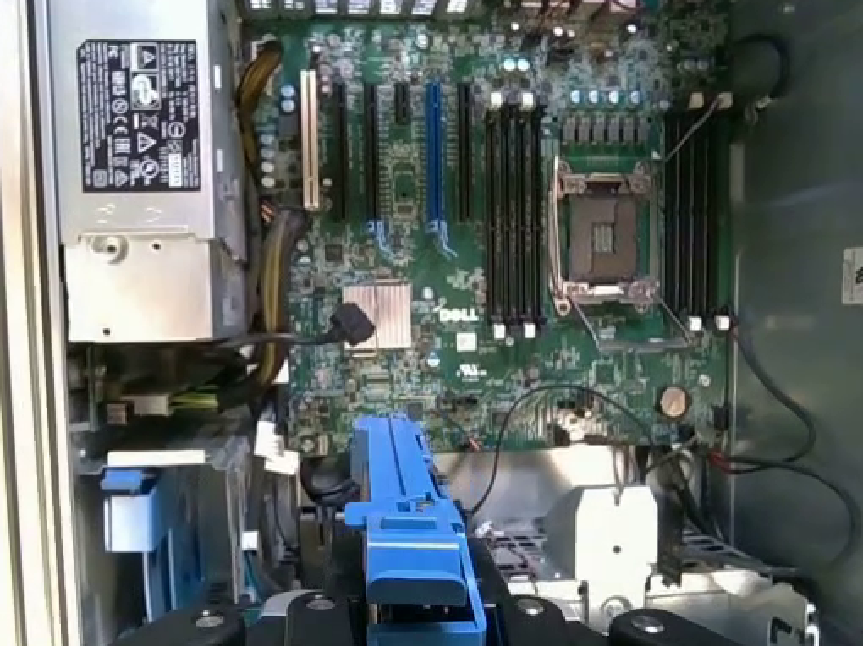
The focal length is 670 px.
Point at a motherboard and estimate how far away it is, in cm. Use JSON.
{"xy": [506, 176], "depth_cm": 44.7}
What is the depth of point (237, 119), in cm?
38.7
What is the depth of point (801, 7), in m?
0.39
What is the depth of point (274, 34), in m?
0.43
